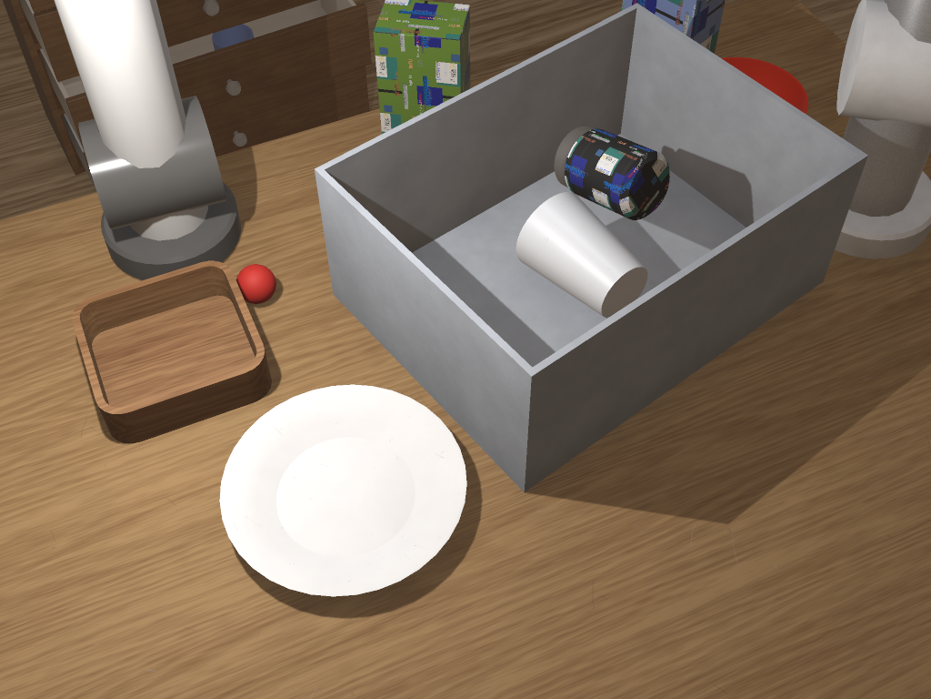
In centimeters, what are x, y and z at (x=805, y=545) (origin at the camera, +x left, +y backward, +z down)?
(-29.1, -96.7, 16.7)

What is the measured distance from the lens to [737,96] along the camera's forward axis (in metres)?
1.111

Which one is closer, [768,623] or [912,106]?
[768,623]

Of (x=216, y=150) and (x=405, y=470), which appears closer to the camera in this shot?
(x=405, y=470)

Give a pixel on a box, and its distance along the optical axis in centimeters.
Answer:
(420, 57), 118.7 centimeters

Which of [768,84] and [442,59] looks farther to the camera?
[768,84]

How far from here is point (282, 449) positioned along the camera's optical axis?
1.022m

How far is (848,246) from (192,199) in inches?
26.21

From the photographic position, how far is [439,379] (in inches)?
40.50

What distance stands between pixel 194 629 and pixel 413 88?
61.2 cm

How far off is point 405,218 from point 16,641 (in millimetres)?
524

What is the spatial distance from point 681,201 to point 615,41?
185 mm

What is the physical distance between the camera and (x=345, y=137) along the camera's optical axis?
51.12 inches

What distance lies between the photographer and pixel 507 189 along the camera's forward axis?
122.1 cm

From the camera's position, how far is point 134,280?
3.816 feet

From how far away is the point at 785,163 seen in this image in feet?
3.619

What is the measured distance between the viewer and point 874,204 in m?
1.150

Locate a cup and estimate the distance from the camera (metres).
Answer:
(580,255), 1.077 metres

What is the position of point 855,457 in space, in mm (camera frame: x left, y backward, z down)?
(-353, -1022, 97)
